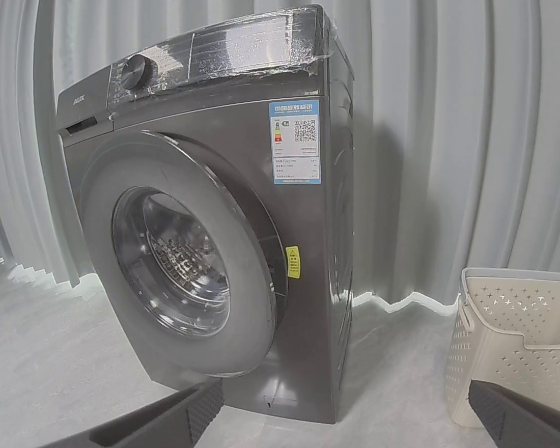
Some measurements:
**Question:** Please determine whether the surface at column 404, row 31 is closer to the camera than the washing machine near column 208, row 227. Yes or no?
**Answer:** No.

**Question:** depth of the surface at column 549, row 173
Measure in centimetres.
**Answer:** The camera is 61.9 centimetres from the surface at column 549, row 173.

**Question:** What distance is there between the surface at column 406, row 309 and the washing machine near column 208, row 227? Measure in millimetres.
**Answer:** approx 896 millimetres

